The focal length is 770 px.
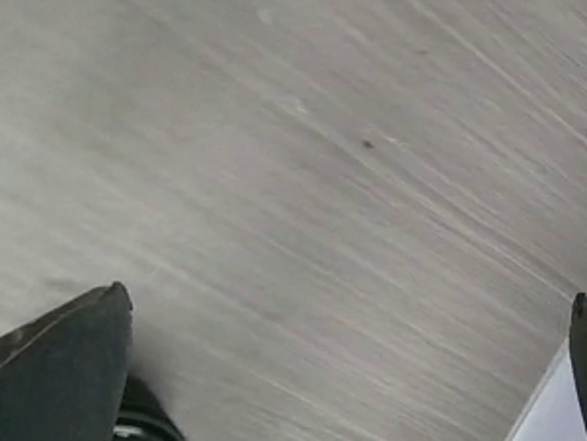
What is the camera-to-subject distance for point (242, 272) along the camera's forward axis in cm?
42.2

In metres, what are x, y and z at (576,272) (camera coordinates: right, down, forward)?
(0.186, 0.034, 0.488)

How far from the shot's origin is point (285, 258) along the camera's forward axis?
428mm

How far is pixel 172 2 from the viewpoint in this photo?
387mm

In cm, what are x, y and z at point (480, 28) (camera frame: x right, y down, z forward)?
(11.0, -11.2, 43.8)

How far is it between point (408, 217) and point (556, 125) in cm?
11.4

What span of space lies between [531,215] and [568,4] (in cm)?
13.1

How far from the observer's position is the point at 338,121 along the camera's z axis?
1.387ft

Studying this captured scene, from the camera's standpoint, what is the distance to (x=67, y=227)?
0.391 m

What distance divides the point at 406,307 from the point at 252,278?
0.098 metres

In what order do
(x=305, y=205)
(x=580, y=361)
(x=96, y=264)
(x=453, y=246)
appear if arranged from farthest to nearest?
1. (x=453, y=246)
2. (x=305, y=205)
3. (x=96, y=264)
4. (x=580, y=361)

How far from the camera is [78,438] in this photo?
0.125 m

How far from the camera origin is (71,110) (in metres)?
0.382

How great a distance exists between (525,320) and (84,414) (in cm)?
40.3

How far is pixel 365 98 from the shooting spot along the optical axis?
425 mm

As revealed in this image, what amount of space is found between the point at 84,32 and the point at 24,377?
302 millimetres

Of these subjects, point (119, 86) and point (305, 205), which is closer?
point (119, 86)

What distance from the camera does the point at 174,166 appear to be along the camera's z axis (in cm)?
40.1

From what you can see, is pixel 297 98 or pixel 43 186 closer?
pixel 43 186

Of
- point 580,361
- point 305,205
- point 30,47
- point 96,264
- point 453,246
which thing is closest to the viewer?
point 580,361

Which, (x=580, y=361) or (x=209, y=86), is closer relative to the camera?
(x=580, y=361)

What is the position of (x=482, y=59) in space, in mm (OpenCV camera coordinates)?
(112, -95, 442)

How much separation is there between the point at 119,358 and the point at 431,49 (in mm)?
331
